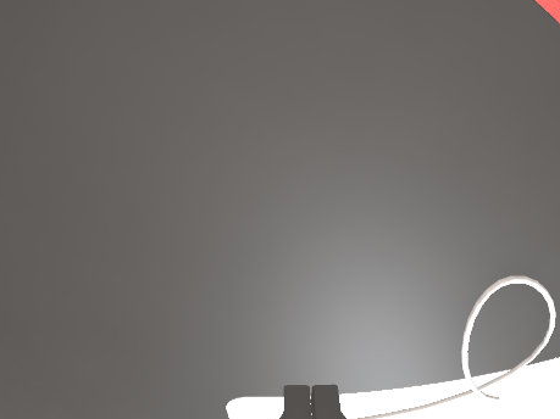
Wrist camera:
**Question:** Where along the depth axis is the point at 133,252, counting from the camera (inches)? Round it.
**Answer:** The camera is 7 in from the point at 133,252.

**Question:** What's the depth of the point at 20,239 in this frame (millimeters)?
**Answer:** Roughly 178 mm from the viewpoint.

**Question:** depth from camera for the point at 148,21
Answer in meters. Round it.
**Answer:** 0.13 m, roughly.

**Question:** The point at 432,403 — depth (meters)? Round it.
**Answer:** The depth is 0.23 m.

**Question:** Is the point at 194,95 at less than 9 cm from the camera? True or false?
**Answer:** False

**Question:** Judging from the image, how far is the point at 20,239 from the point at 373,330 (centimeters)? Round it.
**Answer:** About 23 cm apart.

